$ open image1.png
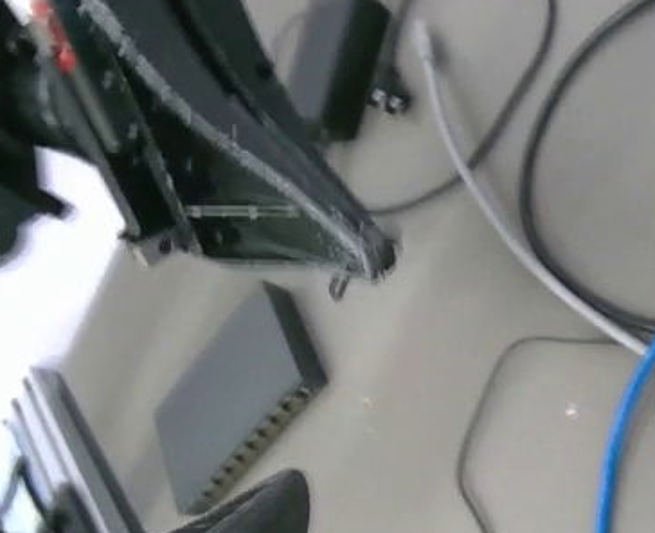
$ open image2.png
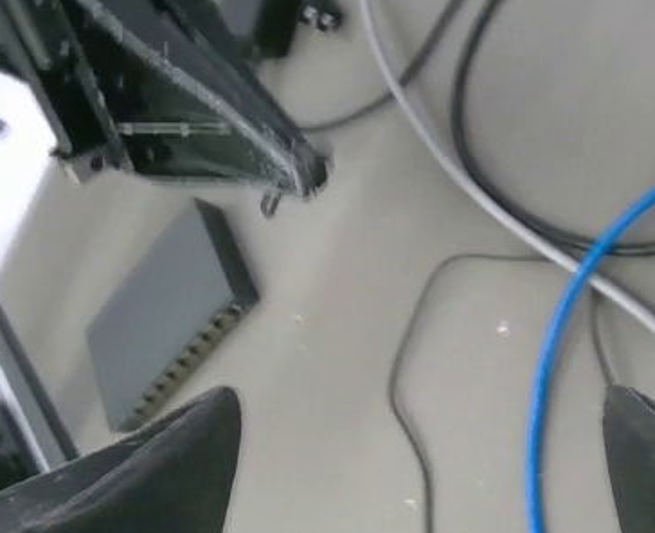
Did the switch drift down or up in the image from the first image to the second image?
up

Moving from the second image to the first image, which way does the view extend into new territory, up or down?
up

